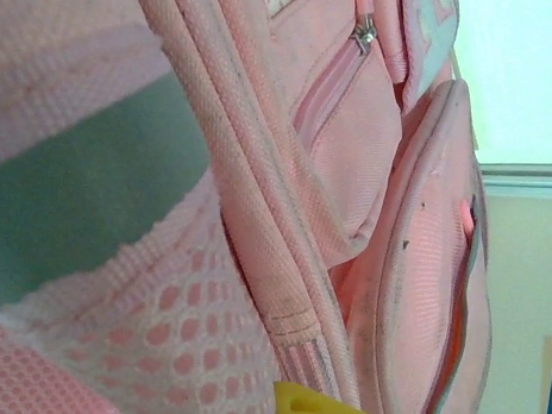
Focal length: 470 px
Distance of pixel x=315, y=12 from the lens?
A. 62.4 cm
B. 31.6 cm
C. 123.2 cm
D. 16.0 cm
D

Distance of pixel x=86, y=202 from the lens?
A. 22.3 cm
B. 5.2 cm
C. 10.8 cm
B

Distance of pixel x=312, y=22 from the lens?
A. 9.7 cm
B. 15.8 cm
B

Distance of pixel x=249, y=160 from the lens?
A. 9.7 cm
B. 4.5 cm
A

